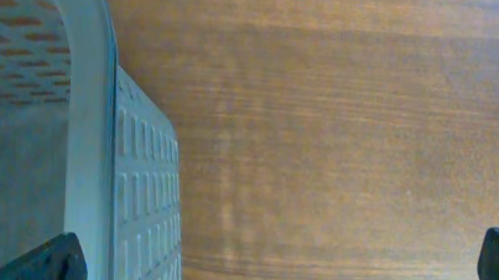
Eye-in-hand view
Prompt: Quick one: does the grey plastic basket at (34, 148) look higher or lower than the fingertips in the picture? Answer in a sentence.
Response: In the picture, the grey plastic basket at (34, 148) appears higher than the fingertips.

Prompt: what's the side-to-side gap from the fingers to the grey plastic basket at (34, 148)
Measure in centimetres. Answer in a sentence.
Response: To line the gripper up with the grey plastic basket, it needs to move 27.0 cm left.

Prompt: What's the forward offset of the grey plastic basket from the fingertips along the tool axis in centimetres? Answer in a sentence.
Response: To be level with the grey plastic basket, the gripper must still advance 29.6 cm.

